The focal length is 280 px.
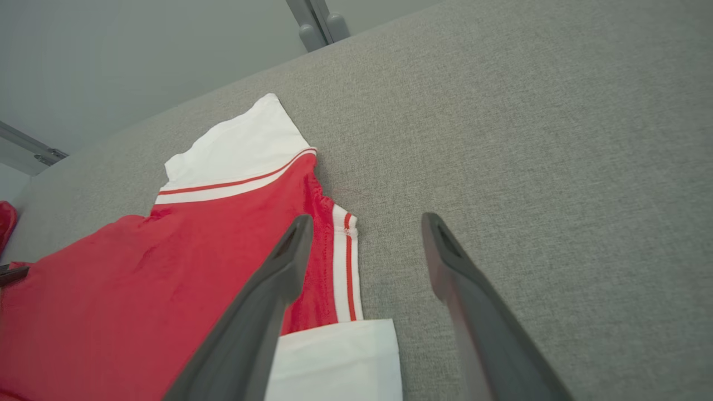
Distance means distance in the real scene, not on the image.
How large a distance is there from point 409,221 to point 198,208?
182mm

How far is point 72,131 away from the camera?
32.55 inches

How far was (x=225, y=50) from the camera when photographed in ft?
2.168

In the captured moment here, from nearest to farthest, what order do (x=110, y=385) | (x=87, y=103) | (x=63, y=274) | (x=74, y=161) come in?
(x=110, y=385) → (x=63, y=274) → (x=74, y=161) → (x=87, y=103)

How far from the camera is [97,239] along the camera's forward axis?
28.0 cm

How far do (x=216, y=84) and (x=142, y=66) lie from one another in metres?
0.176

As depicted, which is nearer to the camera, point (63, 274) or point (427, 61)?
point (427, 61)

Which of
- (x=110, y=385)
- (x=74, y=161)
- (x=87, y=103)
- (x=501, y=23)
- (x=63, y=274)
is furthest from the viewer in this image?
(x=87, y=103)

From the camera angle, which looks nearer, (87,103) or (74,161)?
(74,161)

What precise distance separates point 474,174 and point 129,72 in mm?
887

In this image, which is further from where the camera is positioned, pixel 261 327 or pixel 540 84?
pixel 540 84

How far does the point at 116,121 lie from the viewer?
0.816 metres

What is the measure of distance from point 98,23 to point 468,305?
35.13 inches

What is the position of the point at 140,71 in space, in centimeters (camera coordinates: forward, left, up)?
(68.6, 55.6, 32.9)

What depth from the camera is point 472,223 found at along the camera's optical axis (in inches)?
6.57

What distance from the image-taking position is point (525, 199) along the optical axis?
16.3 cm

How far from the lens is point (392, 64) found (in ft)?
0.852

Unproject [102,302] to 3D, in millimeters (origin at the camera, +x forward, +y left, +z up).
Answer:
(235, 226, -92)

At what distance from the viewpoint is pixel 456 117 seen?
0.674ft

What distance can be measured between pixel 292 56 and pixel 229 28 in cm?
15.0

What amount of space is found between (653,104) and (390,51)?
20.8 cm

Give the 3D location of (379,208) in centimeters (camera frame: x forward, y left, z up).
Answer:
(19.0, -1.6, -0.6)

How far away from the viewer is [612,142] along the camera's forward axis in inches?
6.38
